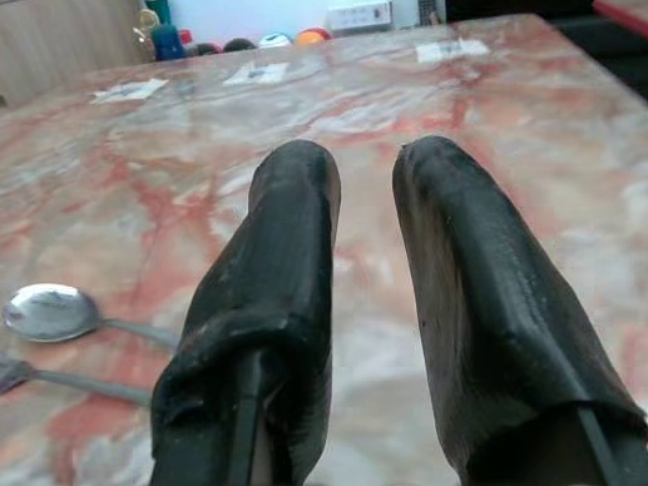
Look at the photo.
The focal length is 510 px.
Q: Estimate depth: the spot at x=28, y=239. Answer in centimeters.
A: 43.3 centimeters.
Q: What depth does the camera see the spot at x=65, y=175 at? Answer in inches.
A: 21.7 inches.
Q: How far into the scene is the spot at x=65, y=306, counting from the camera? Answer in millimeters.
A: 304 millimeters.
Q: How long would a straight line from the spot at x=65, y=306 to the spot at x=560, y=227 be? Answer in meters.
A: 0.308 meters.
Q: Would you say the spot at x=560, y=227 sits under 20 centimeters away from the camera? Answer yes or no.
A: No.
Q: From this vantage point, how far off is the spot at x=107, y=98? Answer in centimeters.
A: 82.9 centimeters.
